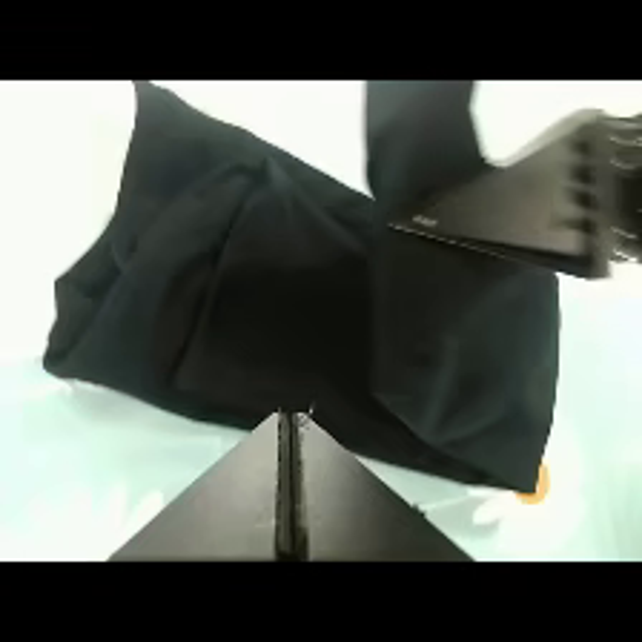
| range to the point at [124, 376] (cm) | 36.5 |
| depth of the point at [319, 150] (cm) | 44.7 |
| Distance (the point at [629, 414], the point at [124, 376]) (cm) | 40.9 |
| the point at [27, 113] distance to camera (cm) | 36.5 |
